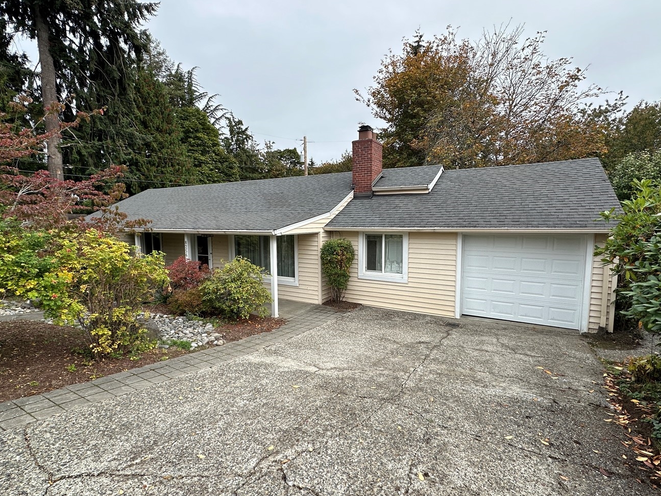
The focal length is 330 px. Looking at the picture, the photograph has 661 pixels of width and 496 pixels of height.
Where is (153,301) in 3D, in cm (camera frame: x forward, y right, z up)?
(902, -474, -146)

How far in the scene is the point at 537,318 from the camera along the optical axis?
7.28m

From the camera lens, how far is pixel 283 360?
17.6 feet

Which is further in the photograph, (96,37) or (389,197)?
(96,37)

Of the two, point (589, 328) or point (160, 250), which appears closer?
point (589, 328)

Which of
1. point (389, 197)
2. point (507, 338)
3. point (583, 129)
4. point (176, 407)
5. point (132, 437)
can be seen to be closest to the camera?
point (132, 437)

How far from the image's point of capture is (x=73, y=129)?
16.6m

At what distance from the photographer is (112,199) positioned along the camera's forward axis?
25.7 ft

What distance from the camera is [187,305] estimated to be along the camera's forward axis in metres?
7.92

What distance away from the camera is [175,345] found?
5.92m

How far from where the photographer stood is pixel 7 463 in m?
2.89

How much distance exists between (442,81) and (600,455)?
19858 millimetres

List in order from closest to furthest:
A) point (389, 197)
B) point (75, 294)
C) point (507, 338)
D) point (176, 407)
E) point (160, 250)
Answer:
point (176, 407)
point (75, 294)
point (507, 338)
point (389, 197)
point (160, 250)

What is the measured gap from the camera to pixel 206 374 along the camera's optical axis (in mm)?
4820

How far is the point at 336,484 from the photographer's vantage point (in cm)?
262

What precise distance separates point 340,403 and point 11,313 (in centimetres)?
861

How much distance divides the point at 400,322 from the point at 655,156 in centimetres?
1180

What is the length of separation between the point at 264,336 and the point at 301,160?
98.8ft

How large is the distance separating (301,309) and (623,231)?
6.79 metres

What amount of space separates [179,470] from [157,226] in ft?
31.5

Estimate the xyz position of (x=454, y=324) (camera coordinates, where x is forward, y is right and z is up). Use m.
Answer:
(7.49, 2.87, -1.77)

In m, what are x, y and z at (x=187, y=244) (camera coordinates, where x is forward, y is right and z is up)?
(10.47, -4.45, 0.08)

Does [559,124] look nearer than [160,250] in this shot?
No
